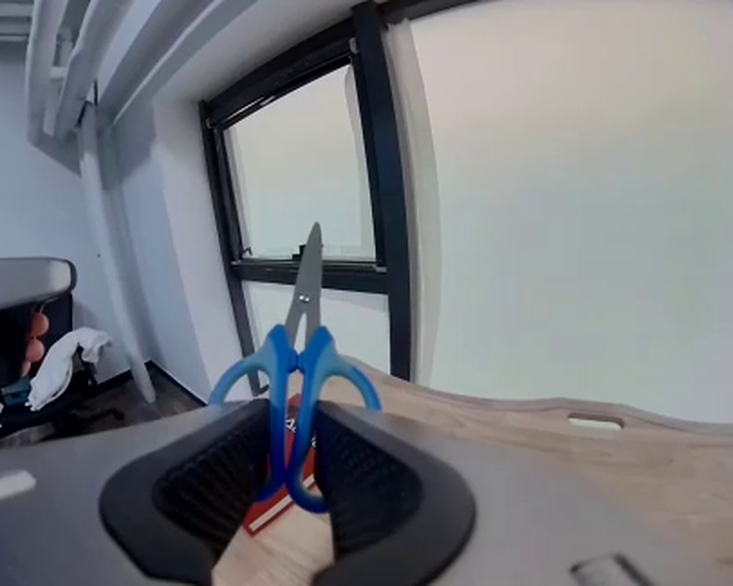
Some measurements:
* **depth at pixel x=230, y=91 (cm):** 93.8
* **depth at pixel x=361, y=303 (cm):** 105.1
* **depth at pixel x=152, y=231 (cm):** 110.1
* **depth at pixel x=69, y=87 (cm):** 57.2
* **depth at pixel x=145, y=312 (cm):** 156.3
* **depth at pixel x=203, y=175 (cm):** 108.2
